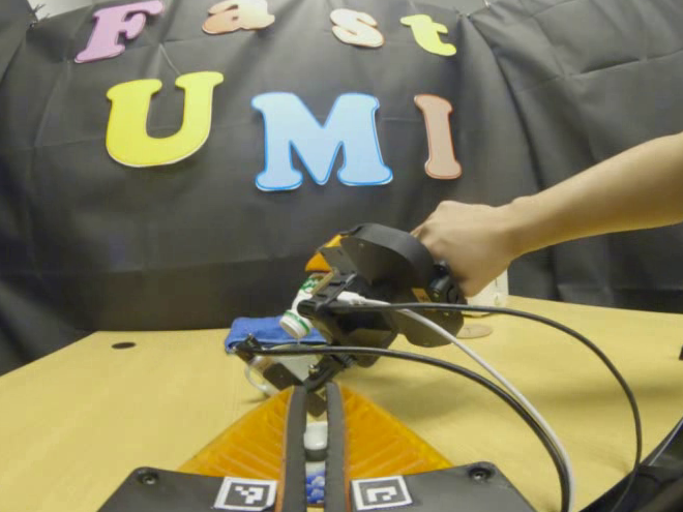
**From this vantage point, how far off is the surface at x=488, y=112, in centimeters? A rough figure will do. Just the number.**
101

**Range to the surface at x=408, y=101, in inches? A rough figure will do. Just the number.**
38

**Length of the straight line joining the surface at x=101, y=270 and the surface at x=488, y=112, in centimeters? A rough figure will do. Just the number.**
137

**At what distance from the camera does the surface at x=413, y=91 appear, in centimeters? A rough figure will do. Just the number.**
97

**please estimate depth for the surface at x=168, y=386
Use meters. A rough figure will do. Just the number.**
0.42

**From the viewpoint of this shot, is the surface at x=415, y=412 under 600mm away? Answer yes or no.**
Yes.

